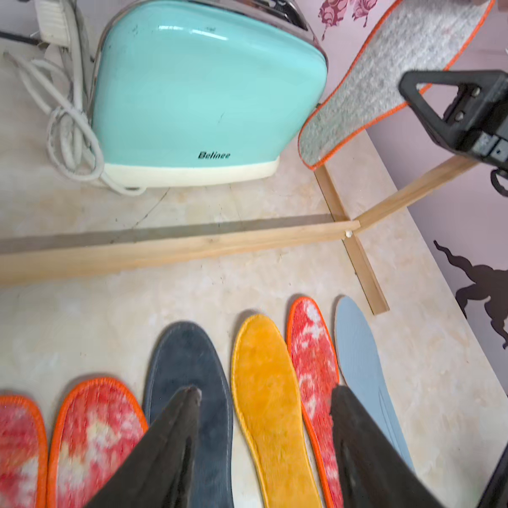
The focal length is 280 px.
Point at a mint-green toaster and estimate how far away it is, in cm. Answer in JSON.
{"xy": [210, 76], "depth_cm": 24.0}
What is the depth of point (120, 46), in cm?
20.2
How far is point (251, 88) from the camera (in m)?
0.271
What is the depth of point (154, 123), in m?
0.259
